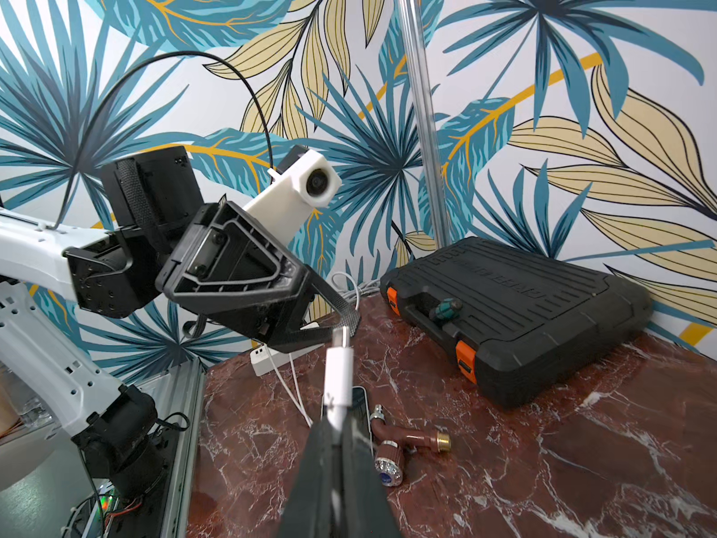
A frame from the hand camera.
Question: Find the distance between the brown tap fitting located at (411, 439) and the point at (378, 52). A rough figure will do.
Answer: That's roughly 74 centimeters.

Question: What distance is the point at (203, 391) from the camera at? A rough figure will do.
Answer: 62 centimeters from the camera.

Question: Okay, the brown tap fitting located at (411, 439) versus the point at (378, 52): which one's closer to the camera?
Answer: Going with the brown tap fitting located at (411, 439).

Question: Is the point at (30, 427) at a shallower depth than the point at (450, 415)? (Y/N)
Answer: N

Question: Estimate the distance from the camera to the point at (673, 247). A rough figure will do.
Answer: Approximately 45 centimeters.

